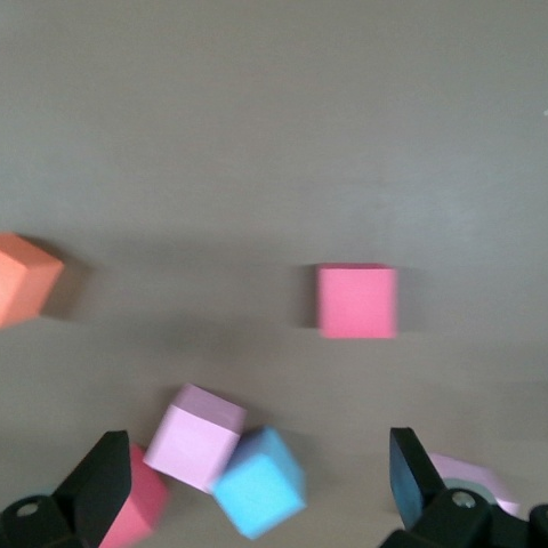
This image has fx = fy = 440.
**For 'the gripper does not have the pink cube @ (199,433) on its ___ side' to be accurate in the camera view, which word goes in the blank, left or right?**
right

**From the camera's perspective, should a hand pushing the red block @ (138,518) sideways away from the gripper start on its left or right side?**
right

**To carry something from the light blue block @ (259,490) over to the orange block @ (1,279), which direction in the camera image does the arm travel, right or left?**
left

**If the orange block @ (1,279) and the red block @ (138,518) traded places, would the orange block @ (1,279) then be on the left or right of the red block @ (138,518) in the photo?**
right

